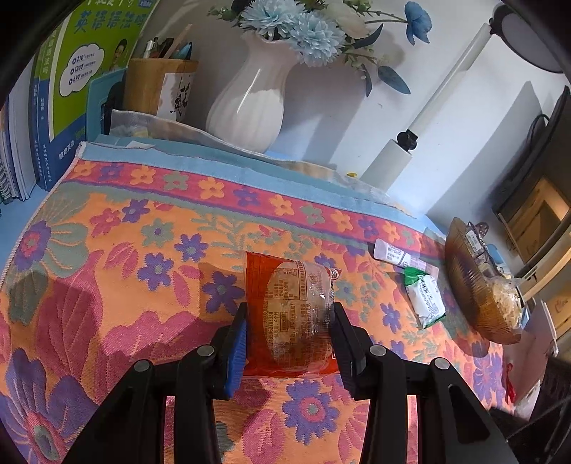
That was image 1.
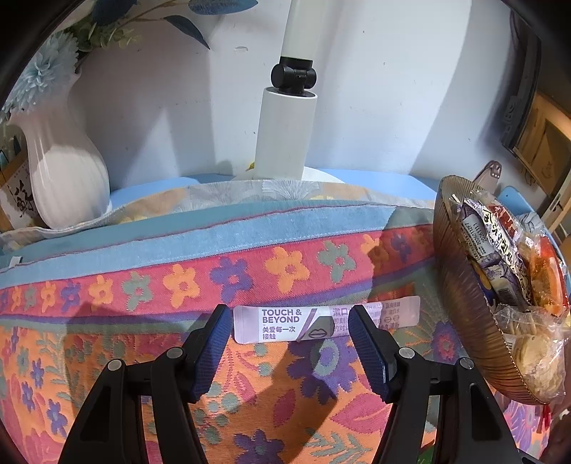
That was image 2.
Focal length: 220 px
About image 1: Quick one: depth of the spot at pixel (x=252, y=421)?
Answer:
3.8 inches.
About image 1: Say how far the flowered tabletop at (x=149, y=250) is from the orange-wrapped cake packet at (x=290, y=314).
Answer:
4.3 inches.
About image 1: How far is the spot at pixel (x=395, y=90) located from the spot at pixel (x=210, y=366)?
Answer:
16.2 inches.
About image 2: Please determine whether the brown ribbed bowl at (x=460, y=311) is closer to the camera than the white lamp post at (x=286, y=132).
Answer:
Yep.
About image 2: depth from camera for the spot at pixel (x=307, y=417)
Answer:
4.1 inches.
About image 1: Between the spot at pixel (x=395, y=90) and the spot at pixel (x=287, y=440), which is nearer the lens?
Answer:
The spot at pixel (x=287, y=440).
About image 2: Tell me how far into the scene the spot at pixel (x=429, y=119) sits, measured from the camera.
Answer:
9.5 inches.
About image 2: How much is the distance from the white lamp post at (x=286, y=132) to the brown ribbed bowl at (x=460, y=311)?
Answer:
7.5 inches.
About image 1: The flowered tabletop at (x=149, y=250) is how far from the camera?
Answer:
5.4 inches.
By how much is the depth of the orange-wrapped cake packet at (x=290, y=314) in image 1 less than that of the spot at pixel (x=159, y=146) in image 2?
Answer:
3.7 inches.
